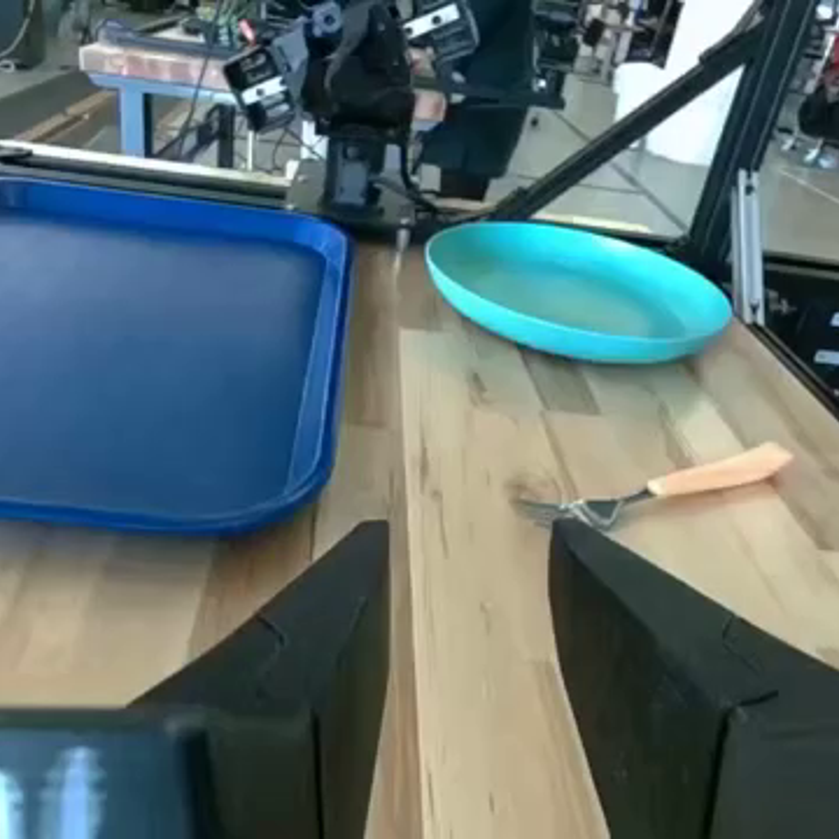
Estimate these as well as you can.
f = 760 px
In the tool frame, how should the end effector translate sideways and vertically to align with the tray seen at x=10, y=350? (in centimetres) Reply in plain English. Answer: The alignment correction needed for the tray seen at x=10, y=350 in the tool frame is 25.4 centimetres to the left and 5.7 centimetres down.
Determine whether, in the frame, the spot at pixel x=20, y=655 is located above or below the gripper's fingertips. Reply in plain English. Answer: In the frame, the spot at pixel x=20, y=655 is below the gripper's fingertips.
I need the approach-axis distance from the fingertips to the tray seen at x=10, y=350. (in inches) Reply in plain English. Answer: Moving straight along its axis, the tool tip reaches the level of the tray seen at x=10, y=350 after 13.6 inches.
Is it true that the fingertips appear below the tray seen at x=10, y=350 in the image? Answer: Yes.
